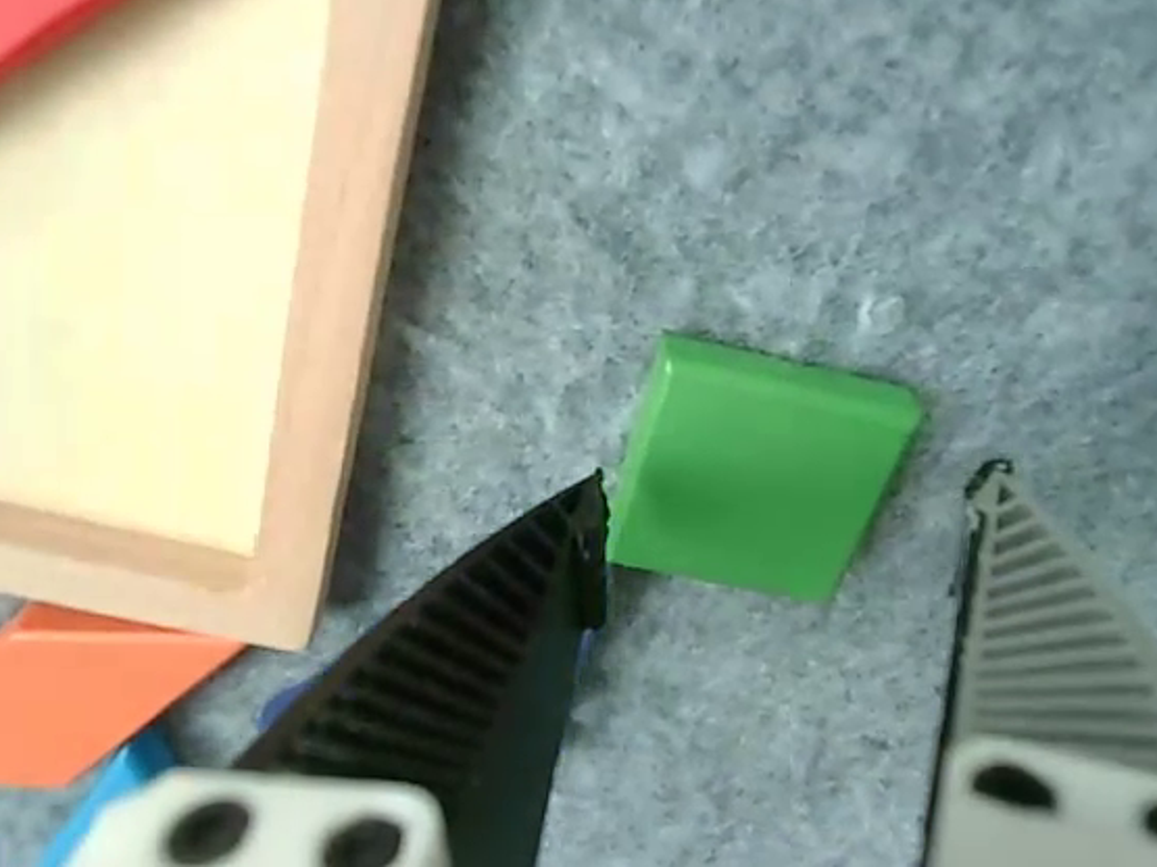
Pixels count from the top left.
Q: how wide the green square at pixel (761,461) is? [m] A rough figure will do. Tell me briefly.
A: That'd be about 0.03m.
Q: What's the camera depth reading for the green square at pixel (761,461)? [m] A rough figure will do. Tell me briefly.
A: Estimated at 0.13m.
